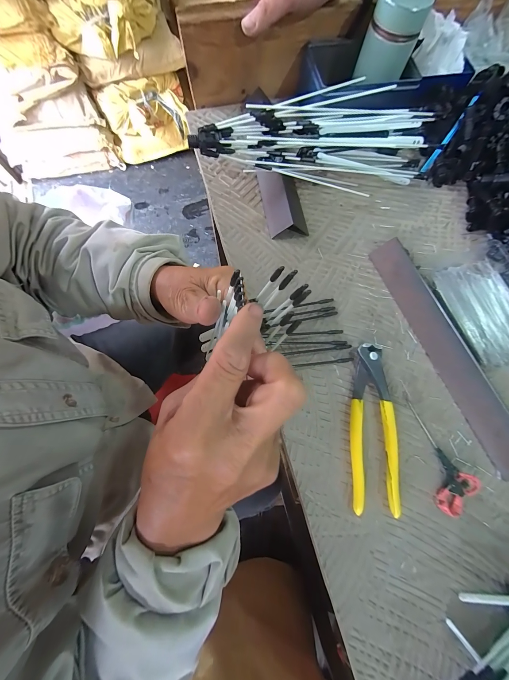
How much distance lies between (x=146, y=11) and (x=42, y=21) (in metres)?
0.370

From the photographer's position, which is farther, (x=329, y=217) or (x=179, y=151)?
(x=179, y=151)

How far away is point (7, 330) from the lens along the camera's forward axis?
0.619ft

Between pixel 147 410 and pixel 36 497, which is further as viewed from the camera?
pixel 147 410

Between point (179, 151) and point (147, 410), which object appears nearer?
point (147, 410)

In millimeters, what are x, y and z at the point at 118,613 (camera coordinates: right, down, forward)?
(-79, 160, 153)

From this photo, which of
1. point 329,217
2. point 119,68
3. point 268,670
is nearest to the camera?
point 329,217

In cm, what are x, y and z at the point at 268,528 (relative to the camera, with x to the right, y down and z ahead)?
(4.8, 65.3, 90.6)

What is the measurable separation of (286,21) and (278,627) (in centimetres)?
110.3

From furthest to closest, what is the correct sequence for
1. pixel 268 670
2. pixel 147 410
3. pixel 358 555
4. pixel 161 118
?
1. pixel 161 118
2. pixel 268 670
3. pixel 147 410
4. pixel 358 555

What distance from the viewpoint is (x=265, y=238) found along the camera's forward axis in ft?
1.106

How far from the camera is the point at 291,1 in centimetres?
29.6

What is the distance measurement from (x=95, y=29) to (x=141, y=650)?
1.570 meters

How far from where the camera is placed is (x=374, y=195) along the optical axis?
0.369 metres

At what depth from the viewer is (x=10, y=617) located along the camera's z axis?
14.4cm

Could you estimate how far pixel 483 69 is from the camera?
1.328 ft

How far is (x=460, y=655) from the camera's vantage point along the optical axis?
227 millimetres

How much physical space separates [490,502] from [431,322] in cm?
19.0

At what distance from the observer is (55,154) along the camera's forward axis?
4.188 feet

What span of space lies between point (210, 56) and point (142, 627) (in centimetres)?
57.1

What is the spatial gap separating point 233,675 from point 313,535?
1.694ft

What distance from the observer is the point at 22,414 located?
0.169 metres

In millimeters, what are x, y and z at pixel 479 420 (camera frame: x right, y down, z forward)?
(239, 85, 278)
